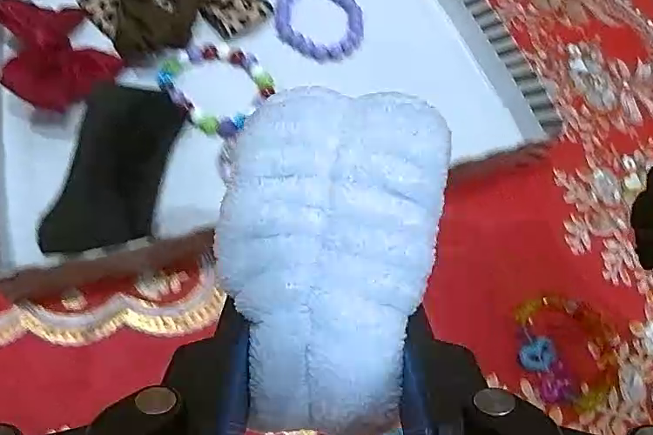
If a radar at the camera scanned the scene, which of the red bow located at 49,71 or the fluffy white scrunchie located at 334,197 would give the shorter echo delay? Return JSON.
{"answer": "the fluffy white scrunchie"}
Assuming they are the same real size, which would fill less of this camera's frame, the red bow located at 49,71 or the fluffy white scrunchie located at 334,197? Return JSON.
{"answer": "the red bow"}
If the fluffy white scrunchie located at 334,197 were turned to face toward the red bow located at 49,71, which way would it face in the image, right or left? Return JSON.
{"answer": "left"}
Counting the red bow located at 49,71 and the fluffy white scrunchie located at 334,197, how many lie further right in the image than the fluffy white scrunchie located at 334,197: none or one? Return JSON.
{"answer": "none"}
